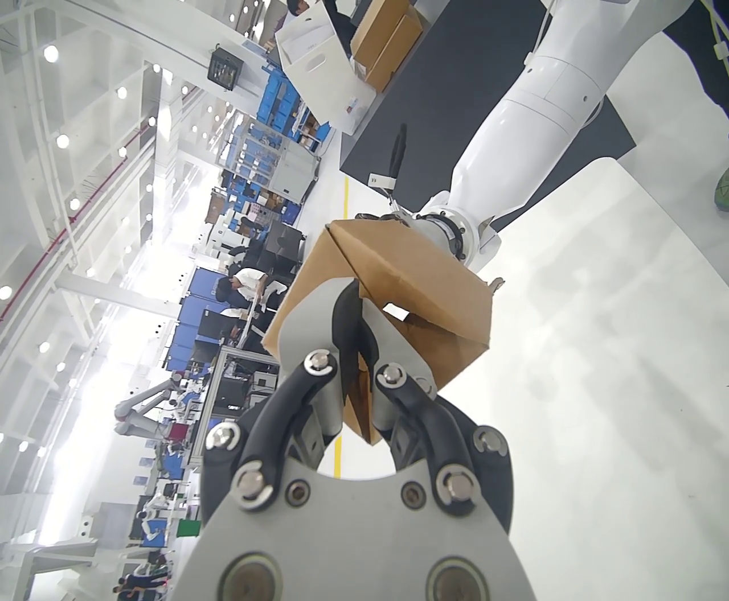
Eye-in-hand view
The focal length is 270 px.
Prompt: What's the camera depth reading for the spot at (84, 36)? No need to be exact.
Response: 4.6 meters.

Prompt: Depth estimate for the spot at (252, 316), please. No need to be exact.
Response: 3.2 meters.

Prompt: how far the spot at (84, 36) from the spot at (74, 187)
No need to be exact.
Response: 3.1 meters.

